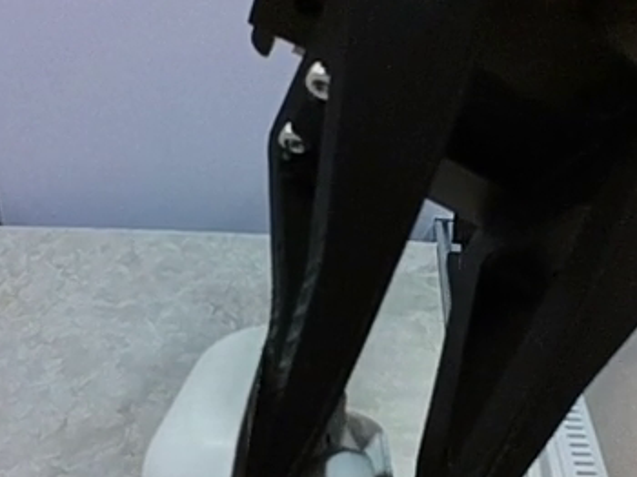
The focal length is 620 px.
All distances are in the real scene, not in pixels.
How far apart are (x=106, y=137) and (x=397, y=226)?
0.890 metres

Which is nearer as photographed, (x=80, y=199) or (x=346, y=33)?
(x=346, y=33)

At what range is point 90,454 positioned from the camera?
47.3cm

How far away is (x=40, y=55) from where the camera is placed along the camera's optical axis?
84.8cm

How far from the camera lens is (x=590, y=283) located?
0.082 metres

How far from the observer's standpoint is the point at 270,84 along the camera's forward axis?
0.830m

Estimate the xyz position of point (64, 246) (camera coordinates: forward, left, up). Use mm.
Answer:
(829, 359, -8)

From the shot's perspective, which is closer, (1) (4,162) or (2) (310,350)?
(2) (310,350)

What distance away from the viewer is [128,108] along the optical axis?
86.7cm

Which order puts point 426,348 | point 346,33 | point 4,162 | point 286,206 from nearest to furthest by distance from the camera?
point 346,33 < point 286,206 < point 426,348 < point 4,162

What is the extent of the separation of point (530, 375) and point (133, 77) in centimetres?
85.6

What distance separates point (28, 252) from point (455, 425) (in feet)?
2.763

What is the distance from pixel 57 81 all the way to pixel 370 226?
2.994ft

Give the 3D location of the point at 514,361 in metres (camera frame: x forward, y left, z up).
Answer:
(0.087, -0.029, -0.018)

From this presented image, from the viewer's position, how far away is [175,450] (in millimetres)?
75

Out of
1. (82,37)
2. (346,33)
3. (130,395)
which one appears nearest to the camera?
(346,33)

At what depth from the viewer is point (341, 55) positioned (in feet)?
0.256

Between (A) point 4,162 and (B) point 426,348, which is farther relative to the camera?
(A) point 4,162

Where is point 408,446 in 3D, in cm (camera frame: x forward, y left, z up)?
(48.4, -7.4, -17.0)

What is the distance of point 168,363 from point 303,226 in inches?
20.19

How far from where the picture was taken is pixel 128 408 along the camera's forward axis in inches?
20.80

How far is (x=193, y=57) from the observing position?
82.5cm

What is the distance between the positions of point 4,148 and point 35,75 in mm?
143
